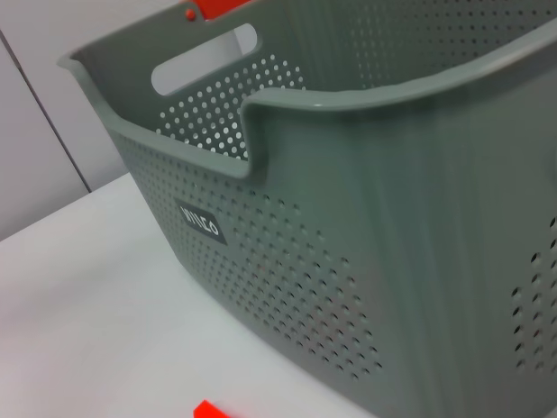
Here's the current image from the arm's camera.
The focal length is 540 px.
Operator: quick q: pixel [65, 140] farther from cam than pixel [54, 317]?
(A) No (B) Yes
Robot: B
Operator: Say how much deeper pixel [7, 22] sits than pixel [105, 72].
(A) 198mm (B) 380mm
Robot: A
Operator: Which is farther out, pixel [8, 123] or pixel [187, 243]?
(A) pixel [187, 243] (B) pixel [8, 123]
Robot: B
Operator: How far from the camera would you say pixel [22, 351] is?
(A) 838mm (B) 240mm (C) 1565mm (D) 448mm
Robot: D
Operator: Based on this photo, what's the distance between pixel [105, 72] and pixel [8, 123]?
(A) 156mm (B) 295mm
Robot: B
